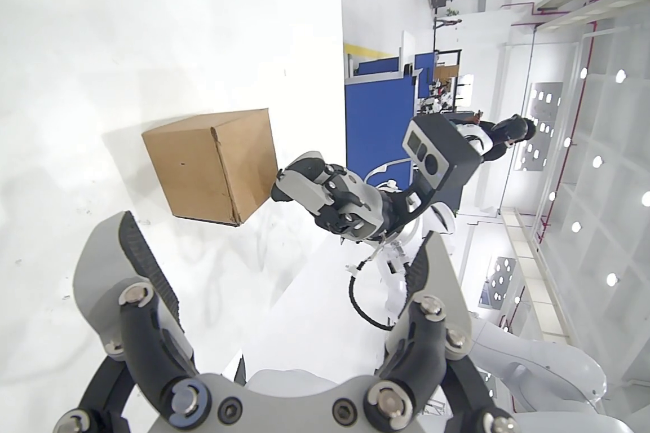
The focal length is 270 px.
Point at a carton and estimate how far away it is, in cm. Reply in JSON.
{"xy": [206, 167], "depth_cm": 21.1}
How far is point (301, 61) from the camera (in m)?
0.459
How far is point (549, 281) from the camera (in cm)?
481.8
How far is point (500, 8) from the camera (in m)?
4.755
